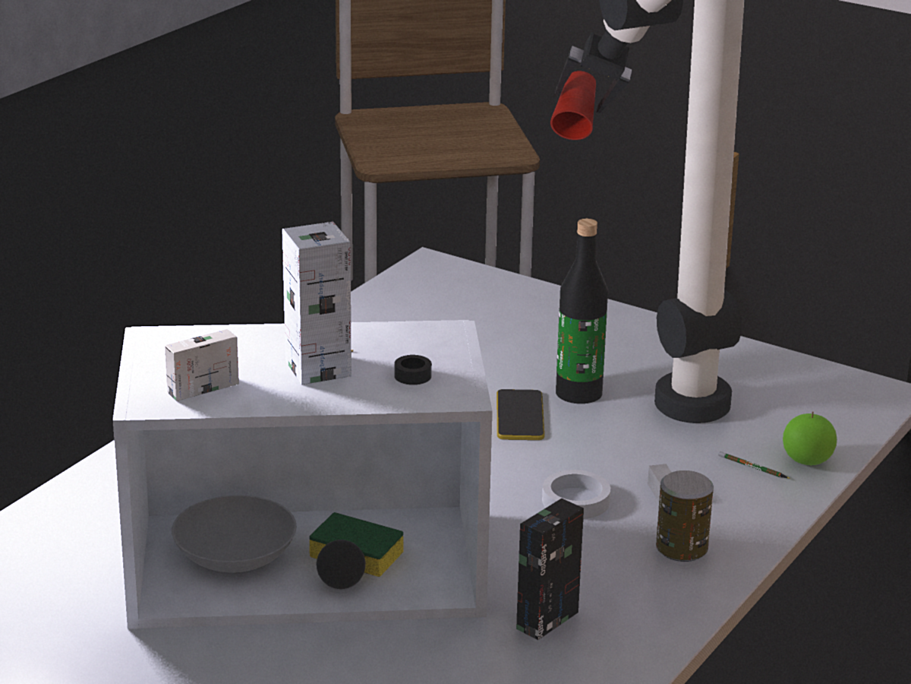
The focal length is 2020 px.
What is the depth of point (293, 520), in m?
2.817
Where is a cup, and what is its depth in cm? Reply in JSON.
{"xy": [575, 107], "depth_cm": 338.5}
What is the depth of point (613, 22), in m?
3.202
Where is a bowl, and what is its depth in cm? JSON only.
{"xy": [234, 532], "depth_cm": 285.8}
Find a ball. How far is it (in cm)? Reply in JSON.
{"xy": [341, 564], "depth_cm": 270.8}
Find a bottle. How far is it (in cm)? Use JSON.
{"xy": [582, 324], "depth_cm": 318.9}
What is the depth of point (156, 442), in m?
2.852
